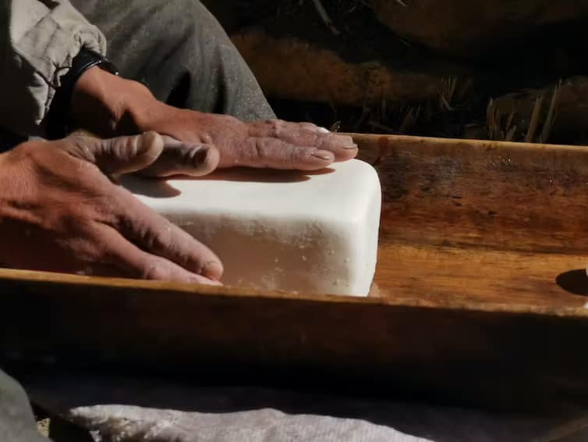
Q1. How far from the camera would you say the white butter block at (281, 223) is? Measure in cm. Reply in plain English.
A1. In this image, the depth of the white butter block at (281, 223) is roughly 78 cm.

